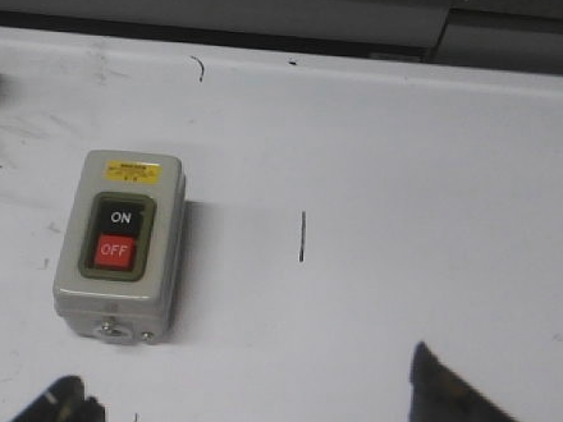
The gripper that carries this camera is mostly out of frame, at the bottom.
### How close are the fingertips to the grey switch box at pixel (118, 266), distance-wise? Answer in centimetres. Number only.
21.0

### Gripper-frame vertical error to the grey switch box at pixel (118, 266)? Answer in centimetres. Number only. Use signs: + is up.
-5.0

